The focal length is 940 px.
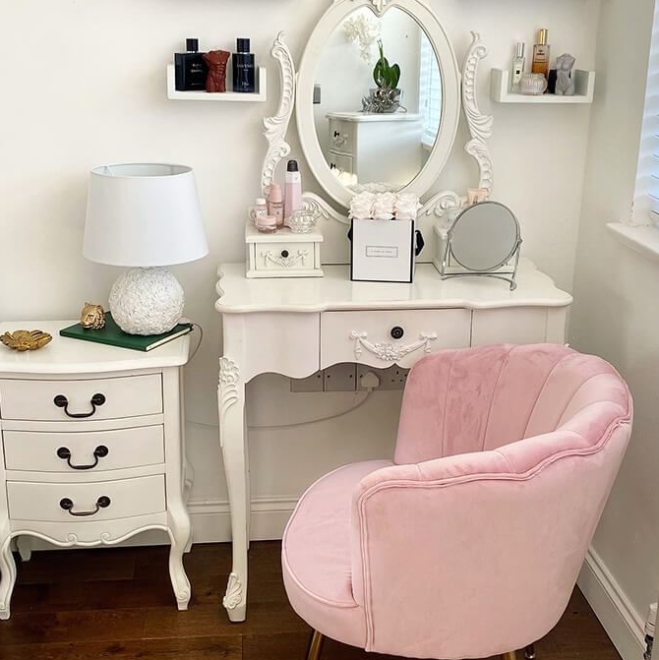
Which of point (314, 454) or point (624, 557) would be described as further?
point (314, 454)

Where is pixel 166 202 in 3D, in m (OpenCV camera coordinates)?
(-0.37, -0.29, 2.16)

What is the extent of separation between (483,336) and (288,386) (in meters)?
0.64

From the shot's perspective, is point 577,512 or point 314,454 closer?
point 577,512

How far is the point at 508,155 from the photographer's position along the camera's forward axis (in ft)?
8.27

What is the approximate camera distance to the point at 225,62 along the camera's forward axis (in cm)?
230

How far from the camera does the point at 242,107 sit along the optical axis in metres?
2.41

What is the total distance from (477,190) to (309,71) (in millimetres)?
515

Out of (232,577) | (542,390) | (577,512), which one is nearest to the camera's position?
(577,512)

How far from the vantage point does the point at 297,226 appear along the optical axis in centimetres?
237

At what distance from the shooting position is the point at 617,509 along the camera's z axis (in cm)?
234

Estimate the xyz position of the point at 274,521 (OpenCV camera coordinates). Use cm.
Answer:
(-16, 56, 275)

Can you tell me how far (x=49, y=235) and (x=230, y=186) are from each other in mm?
487

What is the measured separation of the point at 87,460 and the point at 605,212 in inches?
56.5

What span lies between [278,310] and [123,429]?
490 mm

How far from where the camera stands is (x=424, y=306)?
218cm

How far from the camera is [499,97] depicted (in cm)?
239

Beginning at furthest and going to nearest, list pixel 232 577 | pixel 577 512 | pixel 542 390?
pixel 232 577 > pixel 542 390 > pixel 577 512

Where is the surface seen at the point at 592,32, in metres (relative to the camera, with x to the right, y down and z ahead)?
(0.68, -0.77, 2.45)

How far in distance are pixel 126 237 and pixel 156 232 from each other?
7 cm

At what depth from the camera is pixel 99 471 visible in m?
2.28

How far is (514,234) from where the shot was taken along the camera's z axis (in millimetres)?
2254

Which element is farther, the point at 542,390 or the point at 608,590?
the point at 608,590
